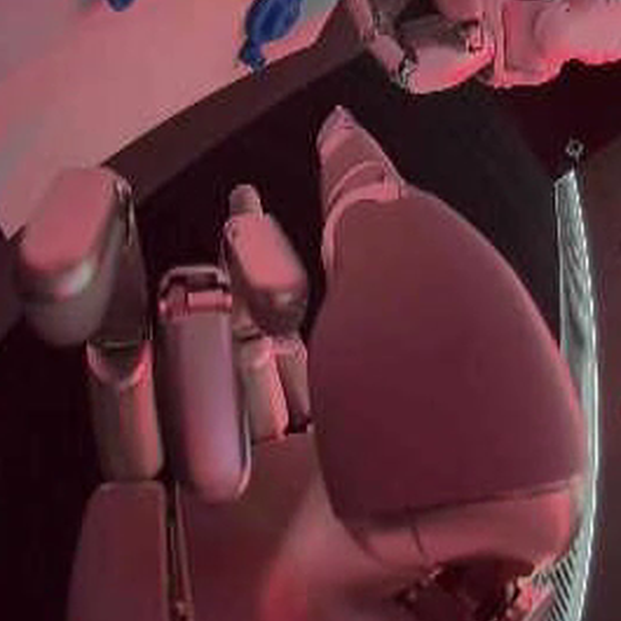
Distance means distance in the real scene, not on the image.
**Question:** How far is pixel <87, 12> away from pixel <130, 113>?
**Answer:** 92 mm

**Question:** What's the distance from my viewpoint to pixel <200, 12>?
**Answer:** About 162 mm from the camera.

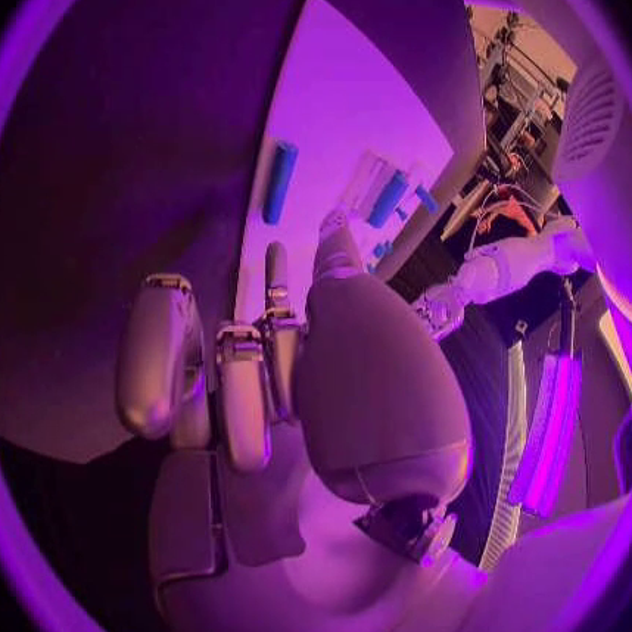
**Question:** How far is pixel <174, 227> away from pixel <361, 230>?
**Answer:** 245 mm

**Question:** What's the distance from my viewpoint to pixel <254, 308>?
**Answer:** About 241 mm from the camera.

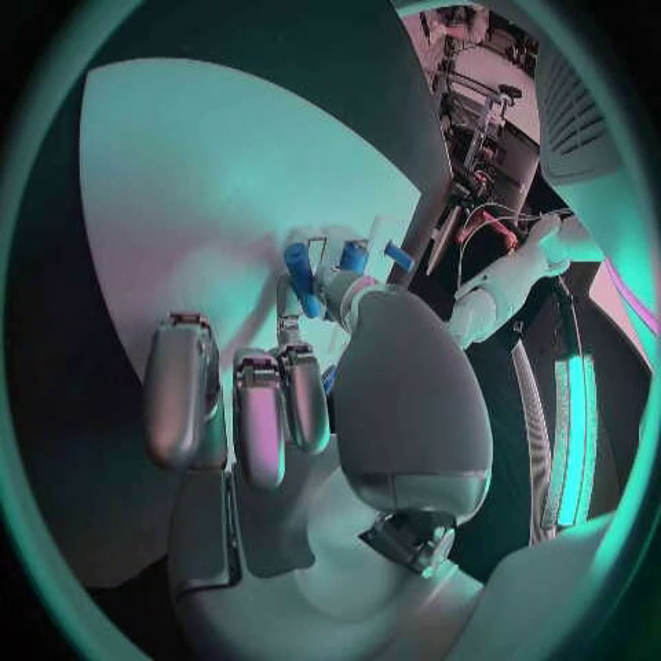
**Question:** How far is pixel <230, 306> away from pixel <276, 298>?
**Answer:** 37 mm

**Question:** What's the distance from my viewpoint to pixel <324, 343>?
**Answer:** About 256 mm from the camera.

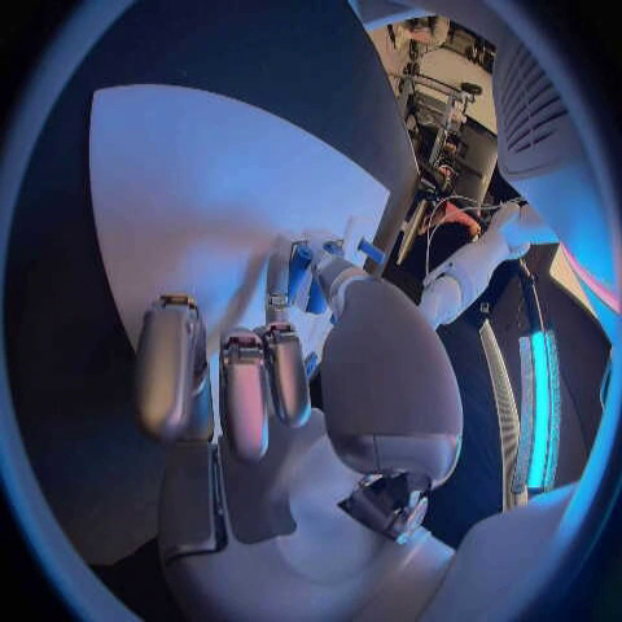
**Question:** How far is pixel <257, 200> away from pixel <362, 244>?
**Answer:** 191 mm

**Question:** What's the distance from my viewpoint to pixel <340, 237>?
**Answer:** About 203 mm from the camera.

